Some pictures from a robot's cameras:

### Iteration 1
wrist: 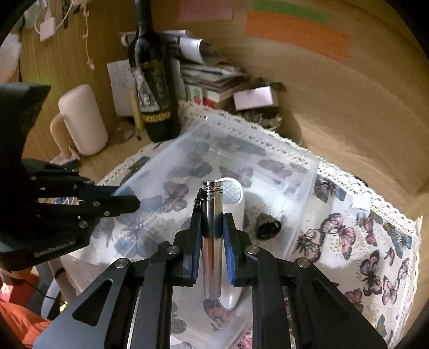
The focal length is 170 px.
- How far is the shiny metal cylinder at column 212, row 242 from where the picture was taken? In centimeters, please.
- 11.0 cm, roughly.
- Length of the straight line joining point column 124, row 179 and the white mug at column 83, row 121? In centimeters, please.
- approx 16.1 cm
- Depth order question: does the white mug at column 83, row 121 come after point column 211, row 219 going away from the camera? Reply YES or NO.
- YES.

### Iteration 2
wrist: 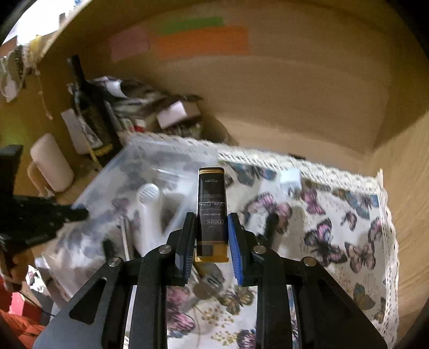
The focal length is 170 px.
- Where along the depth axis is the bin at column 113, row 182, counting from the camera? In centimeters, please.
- The depth is 30.9 cm.
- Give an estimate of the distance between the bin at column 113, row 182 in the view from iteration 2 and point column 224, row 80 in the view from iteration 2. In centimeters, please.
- 31.8 cm or so.

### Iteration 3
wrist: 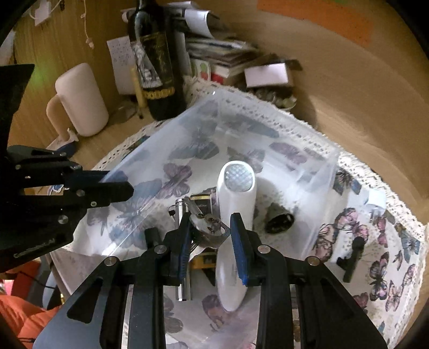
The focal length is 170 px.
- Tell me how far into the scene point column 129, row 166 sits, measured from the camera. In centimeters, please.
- Its depth is about 13.4 cm.
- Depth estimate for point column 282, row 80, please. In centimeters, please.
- Around 20.5 cm.
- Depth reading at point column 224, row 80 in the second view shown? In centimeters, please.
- Estimated at 30.5 cm.
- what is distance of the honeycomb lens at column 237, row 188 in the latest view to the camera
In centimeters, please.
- Around 15.4 cm.
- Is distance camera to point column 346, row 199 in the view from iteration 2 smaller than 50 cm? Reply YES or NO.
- YES.
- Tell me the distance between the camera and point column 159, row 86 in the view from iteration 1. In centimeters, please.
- Its depth is about 23.5 cm.
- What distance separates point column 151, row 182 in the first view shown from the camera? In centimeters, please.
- 17.9 cm, roughly.
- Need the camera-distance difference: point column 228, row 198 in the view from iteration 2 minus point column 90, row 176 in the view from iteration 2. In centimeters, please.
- Depth difference is -8.8 cm.
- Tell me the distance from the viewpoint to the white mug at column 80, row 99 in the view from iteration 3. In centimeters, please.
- Approximately 21.1 cm.
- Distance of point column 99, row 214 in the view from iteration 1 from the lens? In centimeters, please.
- Its depth is about 10.8 cm.
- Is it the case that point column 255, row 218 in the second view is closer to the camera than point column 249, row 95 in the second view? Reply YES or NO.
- YES.
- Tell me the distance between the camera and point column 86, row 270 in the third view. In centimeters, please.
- It's 13.4 cm away.
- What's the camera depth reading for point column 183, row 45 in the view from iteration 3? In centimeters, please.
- 19.9 cm or so.
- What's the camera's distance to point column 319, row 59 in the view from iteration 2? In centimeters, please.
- Point column 319, row 59 in the view from iteration 2 sits about 19.3 cm away.
